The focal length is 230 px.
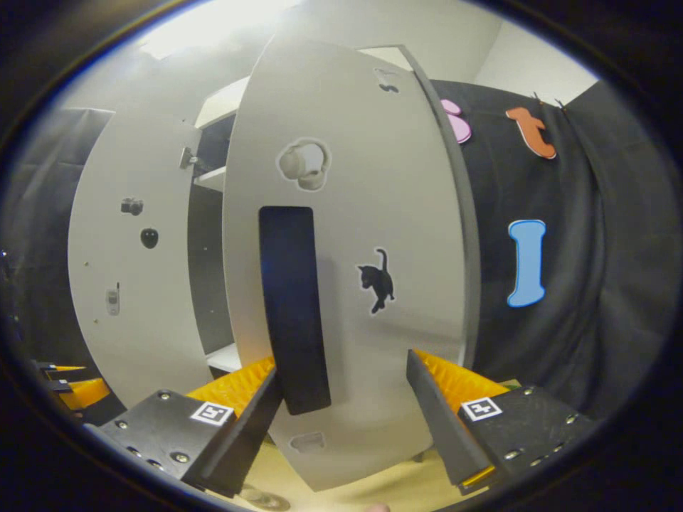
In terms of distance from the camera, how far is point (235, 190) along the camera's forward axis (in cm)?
13.0

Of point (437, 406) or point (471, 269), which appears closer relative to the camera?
point (437, 406)

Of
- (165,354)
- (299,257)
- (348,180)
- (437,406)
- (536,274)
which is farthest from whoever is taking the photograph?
(536,274)

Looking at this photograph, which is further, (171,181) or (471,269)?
(171,181)

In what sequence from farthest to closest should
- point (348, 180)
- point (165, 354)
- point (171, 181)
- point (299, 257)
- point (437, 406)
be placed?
1. point (171, 181)
2. point (165, 354)
3. point (348, 180)
4. point (299, 257)
5. point (437, 406)

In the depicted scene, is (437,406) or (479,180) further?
(479,180)

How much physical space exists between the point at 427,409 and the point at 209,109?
69.3cm

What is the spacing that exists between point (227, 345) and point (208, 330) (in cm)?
7.8

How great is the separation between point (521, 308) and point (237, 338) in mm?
744

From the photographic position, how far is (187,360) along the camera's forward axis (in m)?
0.322

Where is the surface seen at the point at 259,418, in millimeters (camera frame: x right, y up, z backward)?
(-40, -88, -77)

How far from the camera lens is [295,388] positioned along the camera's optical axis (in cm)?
11.8

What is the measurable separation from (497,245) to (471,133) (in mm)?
415

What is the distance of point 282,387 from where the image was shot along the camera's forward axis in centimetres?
11.6

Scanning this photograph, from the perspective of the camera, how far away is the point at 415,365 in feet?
0.412

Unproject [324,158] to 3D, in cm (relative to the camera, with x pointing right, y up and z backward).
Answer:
(-1.4, 8.6, -16.3)

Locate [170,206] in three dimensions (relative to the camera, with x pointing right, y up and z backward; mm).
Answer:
(-326, 109, -335)

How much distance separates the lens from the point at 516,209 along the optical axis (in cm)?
51.9

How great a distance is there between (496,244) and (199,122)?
0.874 m

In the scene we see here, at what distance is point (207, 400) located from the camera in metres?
0.073

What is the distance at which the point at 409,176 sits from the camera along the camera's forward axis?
203 mm

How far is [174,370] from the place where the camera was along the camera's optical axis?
0.281 metres

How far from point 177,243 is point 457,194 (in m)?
0.470
